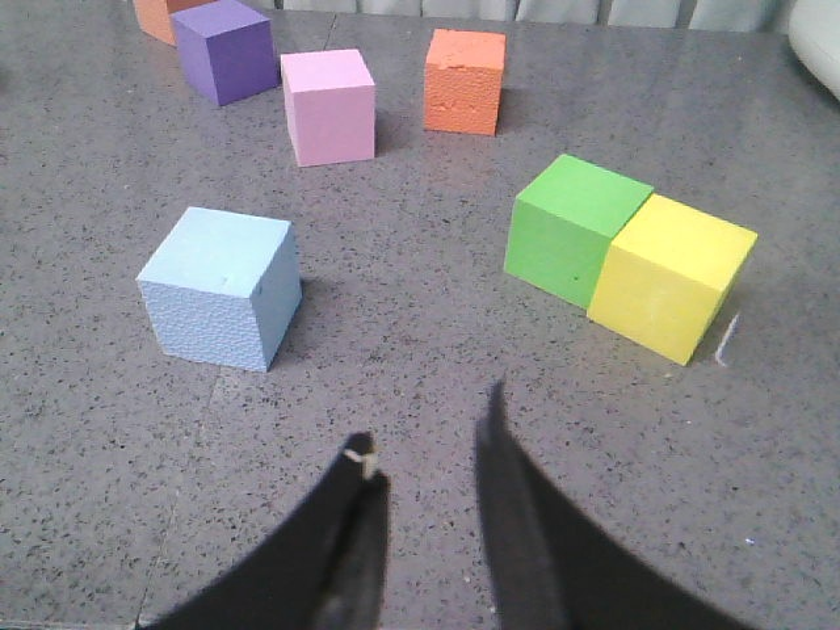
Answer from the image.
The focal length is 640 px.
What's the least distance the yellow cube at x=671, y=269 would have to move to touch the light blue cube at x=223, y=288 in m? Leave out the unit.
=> 0.17
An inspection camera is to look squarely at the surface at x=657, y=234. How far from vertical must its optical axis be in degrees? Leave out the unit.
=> 0
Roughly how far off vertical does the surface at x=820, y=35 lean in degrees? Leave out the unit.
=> 0
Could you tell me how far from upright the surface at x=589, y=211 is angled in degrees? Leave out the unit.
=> 89
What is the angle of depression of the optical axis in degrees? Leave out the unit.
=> 46
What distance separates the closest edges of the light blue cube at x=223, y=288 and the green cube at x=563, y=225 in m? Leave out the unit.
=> 0.13
